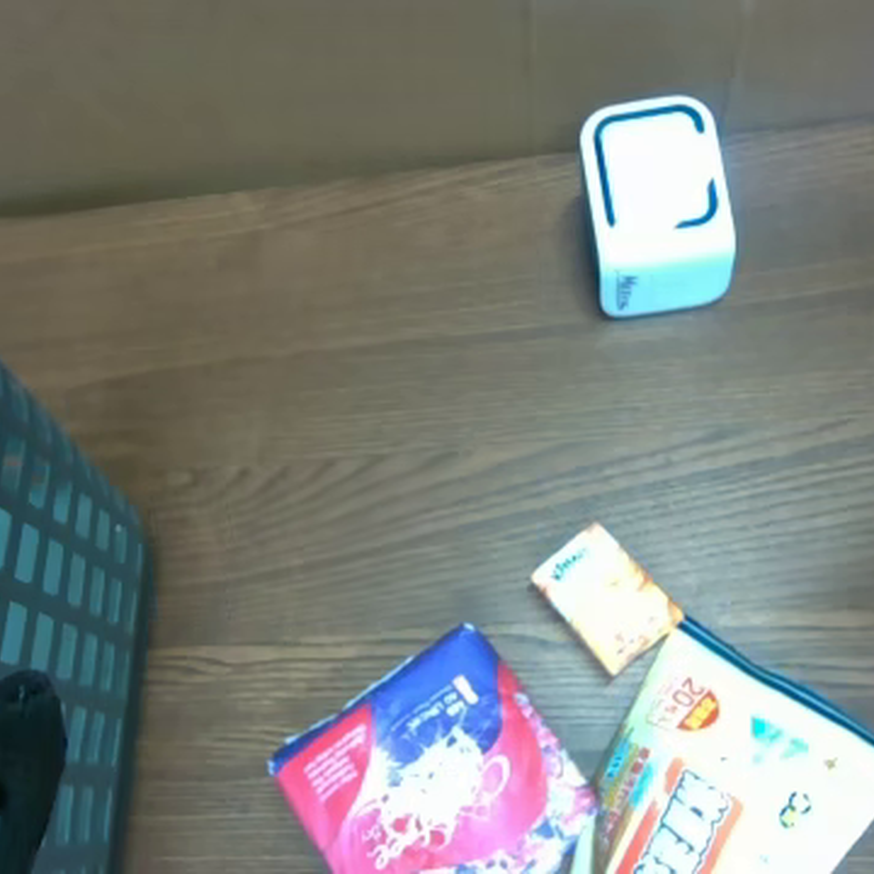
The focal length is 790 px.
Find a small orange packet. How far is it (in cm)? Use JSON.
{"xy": [591, 579], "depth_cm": 46.0}
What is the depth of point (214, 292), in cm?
61.9
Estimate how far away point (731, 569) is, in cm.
47.8
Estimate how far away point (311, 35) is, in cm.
54.7
